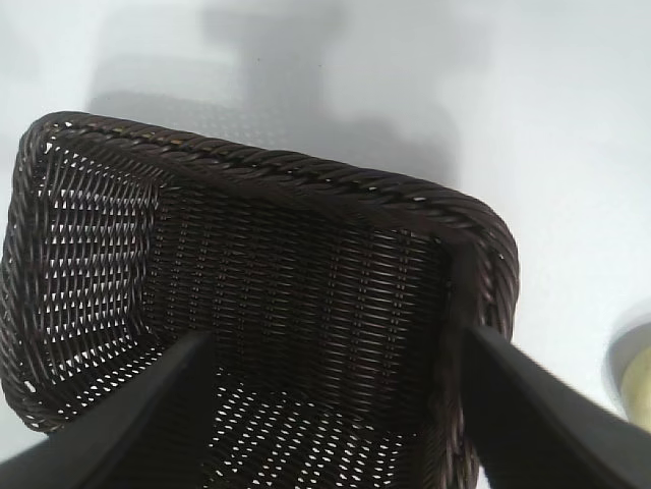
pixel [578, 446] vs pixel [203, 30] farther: pixel [203, 30]
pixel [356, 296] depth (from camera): 0.347m
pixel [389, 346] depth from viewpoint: 0.339m
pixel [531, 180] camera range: 0.314m
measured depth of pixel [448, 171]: 0.329m
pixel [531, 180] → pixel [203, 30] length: 0.258m
